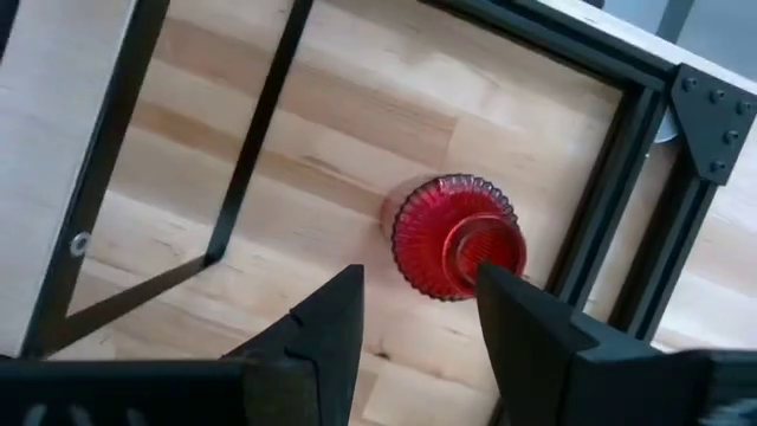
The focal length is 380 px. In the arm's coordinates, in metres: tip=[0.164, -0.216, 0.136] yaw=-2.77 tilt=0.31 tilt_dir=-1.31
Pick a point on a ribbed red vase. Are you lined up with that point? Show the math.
Ribbed red vase: pixel (447, 217)
Going straight down, the gripper lands at: (410, 256)
Error right in the picture ≈ 0.013 m
Error up in the picture ≈ 0.015 m
Picture right, in the arm's axes = (cos(yaw), sin(yaw)) = (cos(-2.77), sin(-2.77)) = (-0.932, -0.363)
Picture up, in the arm's axes = (-sin(yaw), cos(yaw)) = (0.363, -0.932)
Move = error right × picture right + error up × picture up = 0.013 × (-0.932, -0.363) + 0.015 × (0.363, -0.932) = (-0.007, -0.019) m
New position = tip + move = (0.164, -0.216) + (-0.007, -0.019) = (0.157, -0.235) m
Distance to move = √((-0.007)² + (-0.019)²) = 0.02025 m
Lined up (within 0.02 m)? 0.02025 ≥ 0.02, so no
